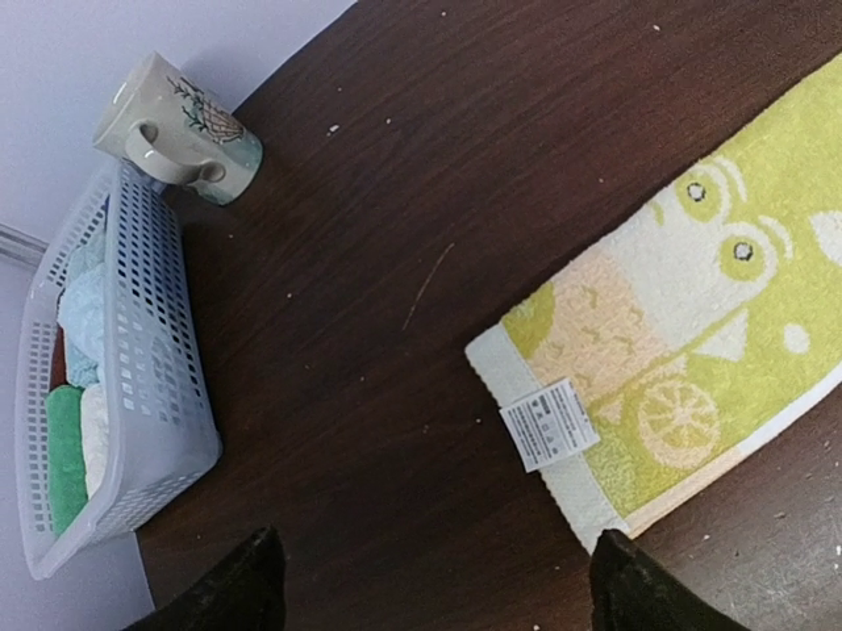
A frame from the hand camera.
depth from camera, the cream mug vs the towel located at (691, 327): farther
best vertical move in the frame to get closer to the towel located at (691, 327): up
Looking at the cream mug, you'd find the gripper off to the right in this shot.
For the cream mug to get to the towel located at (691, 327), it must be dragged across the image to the right.
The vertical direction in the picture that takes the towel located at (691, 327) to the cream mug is up.
